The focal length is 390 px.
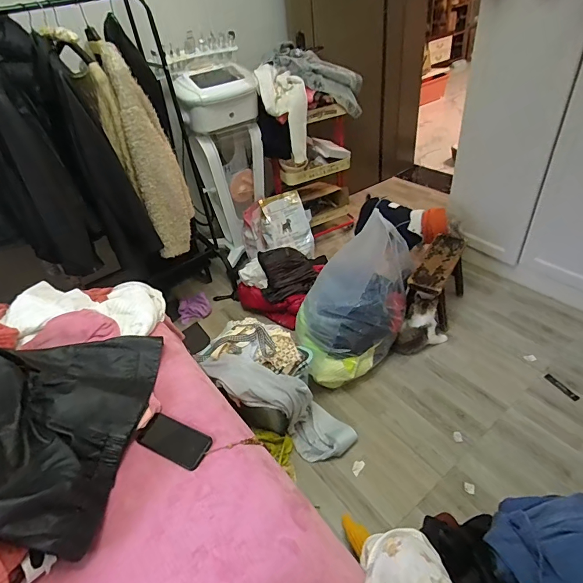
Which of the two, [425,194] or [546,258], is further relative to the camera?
[425,194]

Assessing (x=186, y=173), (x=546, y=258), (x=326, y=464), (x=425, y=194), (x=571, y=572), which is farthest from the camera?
(x=425, y=194)

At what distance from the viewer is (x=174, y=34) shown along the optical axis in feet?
5.20

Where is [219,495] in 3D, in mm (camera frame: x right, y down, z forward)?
(-140, 393, 746)

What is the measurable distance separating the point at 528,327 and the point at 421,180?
1.40 m

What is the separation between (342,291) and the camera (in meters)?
1.36

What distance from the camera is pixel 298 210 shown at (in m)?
1.96

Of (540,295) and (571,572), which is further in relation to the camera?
(540,295)

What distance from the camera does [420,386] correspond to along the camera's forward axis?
1.41 m

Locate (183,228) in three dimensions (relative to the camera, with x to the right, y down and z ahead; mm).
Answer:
(-417, -244, 1477)

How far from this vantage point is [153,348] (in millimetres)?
1015

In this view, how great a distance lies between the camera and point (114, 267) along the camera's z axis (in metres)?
1.40

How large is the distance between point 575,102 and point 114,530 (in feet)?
5.97

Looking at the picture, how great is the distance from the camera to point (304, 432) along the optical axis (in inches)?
50.89

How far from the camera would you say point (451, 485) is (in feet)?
3.77

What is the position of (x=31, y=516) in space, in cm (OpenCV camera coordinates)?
(-42.3, 36.6, 62.4)

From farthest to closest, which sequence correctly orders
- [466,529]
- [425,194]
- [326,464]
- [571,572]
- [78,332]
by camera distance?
[425,194]
[326,464]
[78,332]
[466,529]
[571,572]

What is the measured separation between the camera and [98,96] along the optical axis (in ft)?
3.99

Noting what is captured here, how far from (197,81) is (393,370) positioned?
1543mm

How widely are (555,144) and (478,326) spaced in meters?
0.75

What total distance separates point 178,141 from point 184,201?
20.84 inches

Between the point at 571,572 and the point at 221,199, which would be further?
the point at 221,199

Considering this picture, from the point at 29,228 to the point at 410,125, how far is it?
231.7cm
